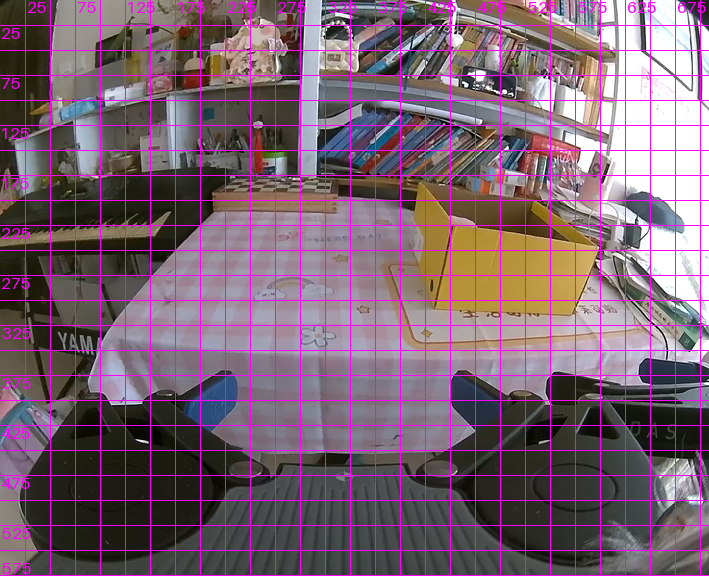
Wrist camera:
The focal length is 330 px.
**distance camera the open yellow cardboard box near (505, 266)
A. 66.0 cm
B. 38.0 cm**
B

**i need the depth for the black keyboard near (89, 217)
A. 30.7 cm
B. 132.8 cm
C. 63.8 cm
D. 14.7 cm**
C

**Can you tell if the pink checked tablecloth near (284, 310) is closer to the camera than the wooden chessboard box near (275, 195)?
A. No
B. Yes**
B

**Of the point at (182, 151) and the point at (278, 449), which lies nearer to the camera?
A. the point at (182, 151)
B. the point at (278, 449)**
B

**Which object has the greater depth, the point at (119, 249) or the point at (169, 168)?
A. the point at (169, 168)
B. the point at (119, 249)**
A

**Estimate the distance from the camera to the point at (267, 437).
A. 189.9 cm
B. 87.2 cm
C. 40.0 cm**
C

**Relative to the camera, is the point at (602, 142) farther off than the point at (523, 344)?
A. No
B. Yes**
B

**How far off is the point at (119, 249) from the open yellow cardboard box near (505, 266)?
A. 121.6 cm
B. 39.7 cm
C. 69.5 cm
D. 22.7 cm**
C

